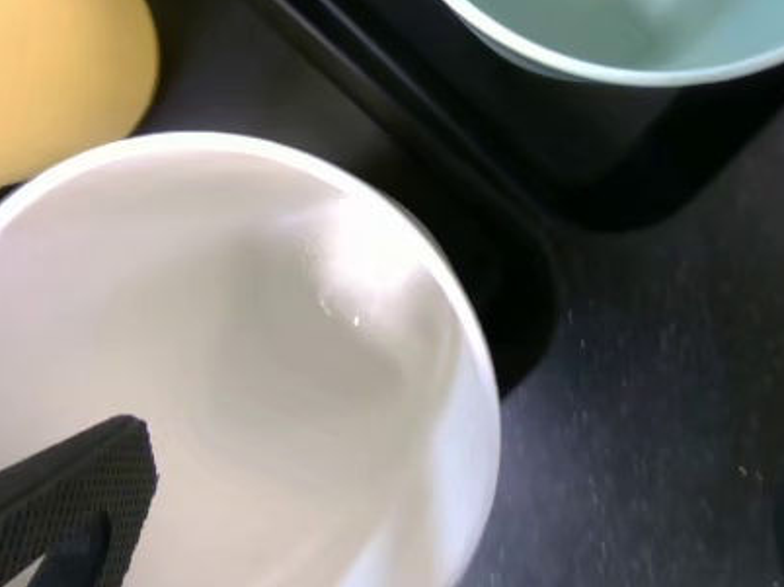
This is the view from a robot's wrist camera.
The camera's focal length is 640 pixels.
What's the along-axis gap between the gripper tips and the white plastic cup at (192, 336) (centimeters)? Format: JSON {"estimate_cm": 4.3}
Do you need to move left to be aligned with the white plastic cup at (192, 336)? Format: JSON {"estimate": true}
